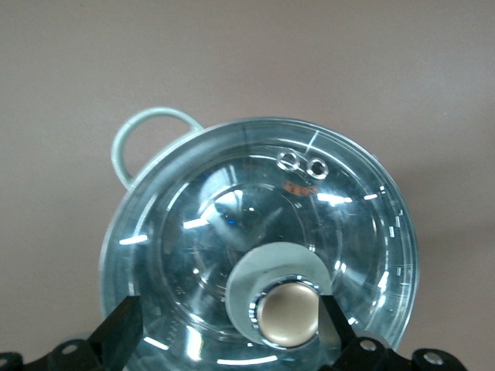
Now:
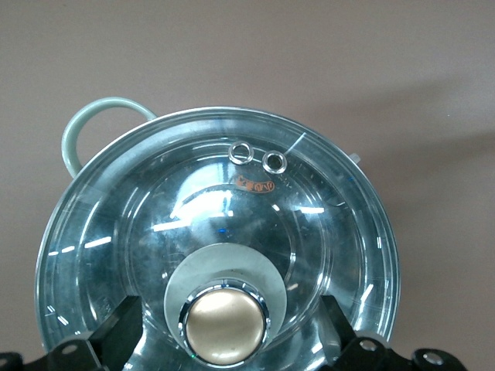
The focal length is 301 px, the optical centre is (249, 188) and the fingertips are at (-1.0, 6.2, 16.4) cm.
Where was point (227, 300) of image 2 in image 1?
[293, 290]
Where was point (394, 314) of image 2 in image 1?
[413, 298]
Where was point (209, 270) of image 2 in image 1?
[266, 267]
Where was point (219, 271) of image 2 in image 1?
[275, 267]
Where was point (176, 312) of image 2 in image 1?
[243, 305]
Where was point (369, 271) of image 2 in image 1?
[389, 260]
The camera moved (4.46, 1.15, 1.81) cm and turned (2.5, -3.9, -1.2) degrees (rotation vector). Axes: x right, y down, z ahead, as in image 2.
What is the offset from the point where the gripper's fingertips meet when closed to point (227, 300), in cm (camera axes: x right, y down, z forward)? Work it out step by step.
Same point in image 1: (293, 290)
Lens distortion: small
With the camera's turn undone = (293, 290) rotated by (-2.5, 3.9, 1.2) degrees = (313, 307)
Disparity in x = 313 - 227 = 86 px
Pixels from centre = 313 - 249 = 64 px
Depth = (focal length · move right - pixels from centre · move ahead) / disparity = (301 · 4.46 - 64 · 1.81) / 86 = (1342.46 - 115.84) / 86 = 1226.62 / 86 = 14.3 cm
Right of the camera = (x - centre x) · depth / focal length = (227 - 249) · 14.3 / 301 = -1.0 cm
Down from the camera = (y - centre y) · depth / focal length = (300 - 188) · 14.3 / 301 = 5.3 cm
From the fingertips = (right, down, depth) - fingertips = (-1.0, 5.3, 14.3) - (-1.0, 6.2, 16.4) = (0.0, -0.9, -2.1) cm
Is that point where the fingertips would close? maybe
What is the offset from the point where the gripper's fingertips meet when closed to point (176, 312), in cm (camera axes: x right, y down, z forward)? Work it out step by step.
Same point in image 1: (243, 305)
Lens distortion: small
With the camera's turn undone = (243, 305) rotated by (-2.5, 3.9, 1.2) degrees = (261, 321)
Disparity in x = 261 - 176 = 85 px
Pixels from centre = 261 - 249 = 12 px
Depth = (focal length · move right - pixels from centre · move ahead) / disparity = (301 · 4.46 - 12 · 1.81) / 85 = (1342.46 - 21.72) / 85 = 1320.74 / 85 = 15.5 cm
Right of the camera = (x - centre x) · depth / focal length = (176 - 249) · 15.5 / 301 = -3.8 cm
Down from the camera = (y - centre y) · depth / focal length = (312 - 188) · 15.5 / 301 = 6.4 cm
From the fingertips = (right, down, depth) - fingertips = (-3.8, 6.4, 15.5) - (-1.0, 6.2, 16.4) = (-2.8, 0.2, -0.9) cm
Is that point where the fingertips would close? maybe
